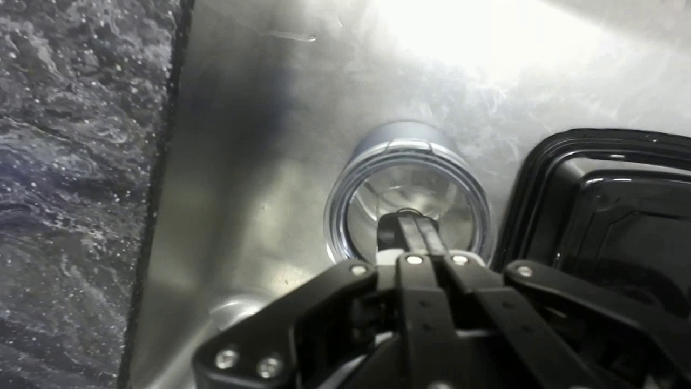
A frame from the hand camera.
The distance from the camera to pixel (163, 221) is 22.0cm.
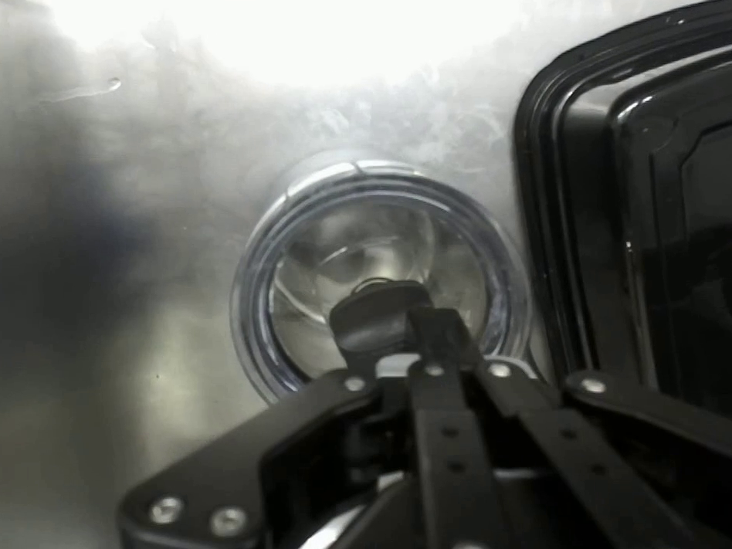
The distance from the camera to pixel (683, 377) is 25.6cm.
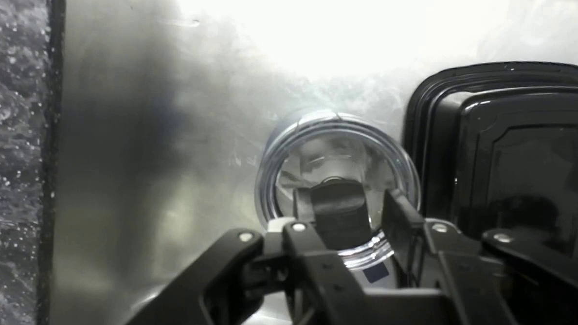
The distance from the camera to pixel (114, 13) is 22.9cm.
